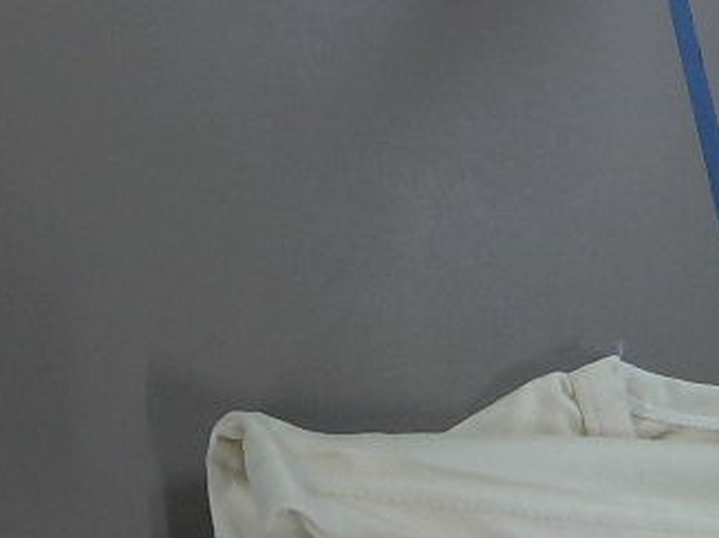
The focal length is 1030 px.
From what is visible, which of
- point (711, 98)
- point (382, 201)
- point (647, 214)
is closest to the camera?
point (382, 201)

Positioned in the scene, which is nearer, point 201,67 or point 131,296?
point 131,296

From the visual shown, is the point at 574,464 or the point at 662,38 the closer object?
the point at 574,464

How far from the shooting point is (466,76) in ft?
1.197

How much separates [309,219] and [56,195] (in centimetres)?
7.9

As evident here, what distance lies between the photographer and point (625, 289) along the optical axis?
356 millimetres

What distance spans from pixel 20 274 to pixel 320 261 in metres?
0.091

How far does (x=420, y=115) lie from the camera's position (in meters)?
0.353

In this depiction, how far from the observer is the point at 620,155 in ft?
1.232

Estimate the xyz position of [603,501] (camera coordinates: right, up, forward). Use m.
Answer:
(0.075, -0.071, 0.324)

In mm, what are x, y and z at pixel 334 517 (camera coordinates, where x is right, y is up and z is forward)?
(-7, -69, 290)

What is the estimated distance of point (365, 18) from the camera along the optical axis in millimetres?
359

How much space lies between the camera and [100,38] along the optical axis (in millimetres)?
323

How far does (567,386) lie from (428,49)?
12.7cm

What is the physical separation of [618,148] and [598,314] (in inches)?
2.59

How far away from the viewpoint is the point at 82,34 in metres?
0.322

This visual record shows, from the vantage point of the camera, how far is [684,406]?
0.348 m

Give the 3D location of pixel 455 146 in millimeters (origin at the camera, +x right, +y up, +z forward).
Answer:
(33, 42, 353)

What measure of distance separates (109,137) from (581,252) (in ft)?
0.534

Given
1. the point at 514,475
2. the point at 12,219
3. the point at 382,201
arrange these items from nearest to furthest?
the point at 12,219
the point at 514,475
the point at 382,201

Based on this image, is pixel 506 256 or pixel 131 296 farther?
pixel 506 256

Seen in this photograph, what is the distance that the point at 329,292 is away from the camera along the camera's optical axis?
32.1 cm

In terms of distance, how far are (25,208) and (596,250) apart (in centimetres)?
19.0
